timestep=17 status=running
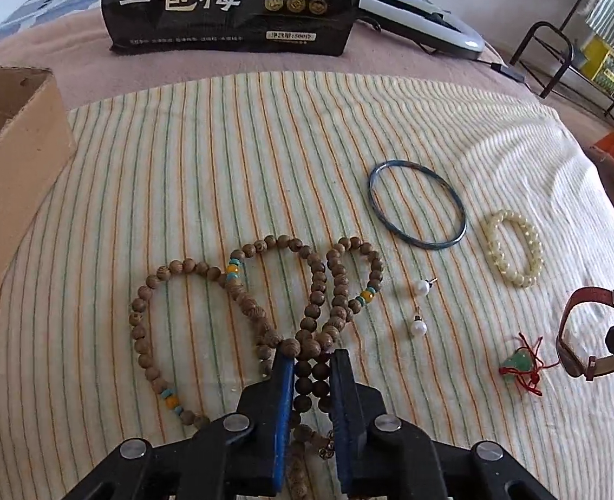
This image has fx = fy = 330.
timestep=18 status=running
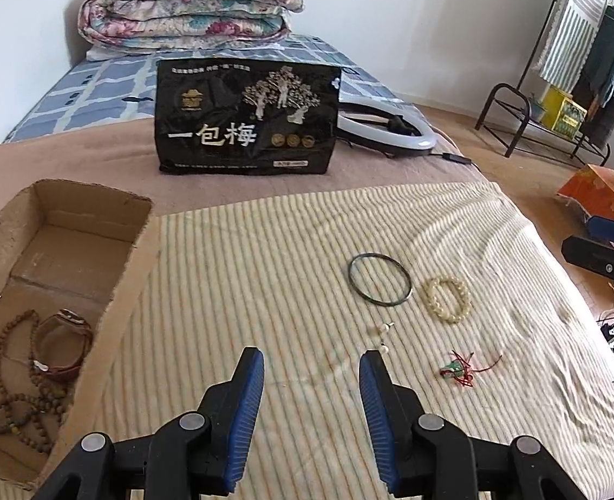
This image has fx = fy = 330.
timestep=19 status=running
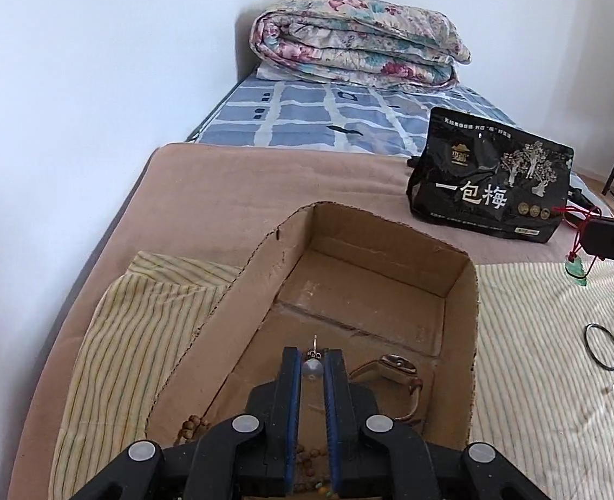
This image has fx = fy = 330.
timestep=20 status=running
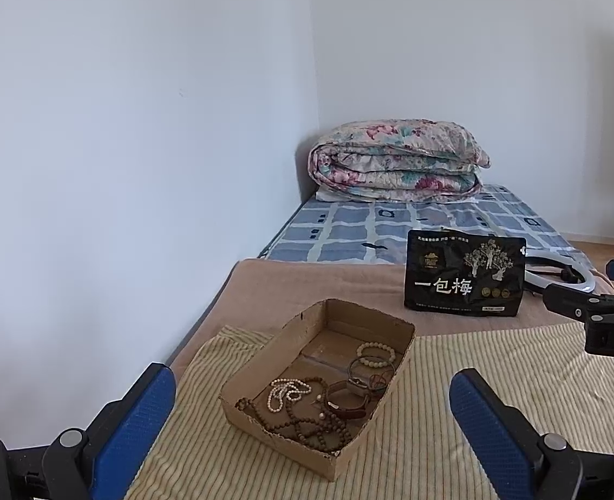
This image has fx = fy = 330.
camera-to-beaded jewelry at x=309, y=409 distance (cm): 40.2
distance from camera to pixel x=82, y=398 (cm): 33.1
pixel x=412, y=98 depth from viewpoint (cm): 156.0
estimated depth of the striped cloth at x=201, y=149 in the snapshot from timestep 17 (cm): 19.1
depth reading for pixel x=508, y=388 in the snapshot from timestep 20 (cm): 39.3
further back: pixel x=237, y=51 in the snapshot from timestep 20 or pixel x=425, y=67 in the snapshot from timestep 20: pixel x=425, y=67 in the snapshot from timestep 20
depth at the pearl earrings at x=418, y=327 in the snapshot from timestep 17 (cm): 15.7
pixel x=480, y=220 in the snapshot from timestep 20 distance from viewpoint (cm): 109.0
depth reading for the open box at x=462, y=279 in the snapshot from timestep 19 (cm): 28.1
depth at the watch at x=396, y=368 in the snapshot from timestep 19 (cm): 22.9
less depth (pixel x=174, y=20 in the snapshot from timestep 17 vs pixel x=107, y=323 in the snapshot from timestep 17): pixel x=107, y=323 in the snapshot from timestep 17
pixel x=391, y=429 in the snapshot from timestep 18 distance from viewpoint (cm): 7.2
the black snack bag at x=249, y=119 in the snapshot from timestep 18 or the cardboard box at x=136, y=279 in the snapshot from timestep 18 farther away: black snack bag
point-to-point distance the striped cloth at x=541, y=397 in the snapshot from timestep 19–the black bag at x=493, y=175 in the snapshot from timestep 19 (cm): 28.1
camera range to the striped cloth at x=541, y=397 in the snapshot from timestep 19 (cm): 23.1
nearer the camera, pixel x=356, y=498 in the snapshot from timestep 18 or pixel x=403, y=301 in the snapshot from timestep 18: pixel x=356, y=498 in the snapshot from timestep 18
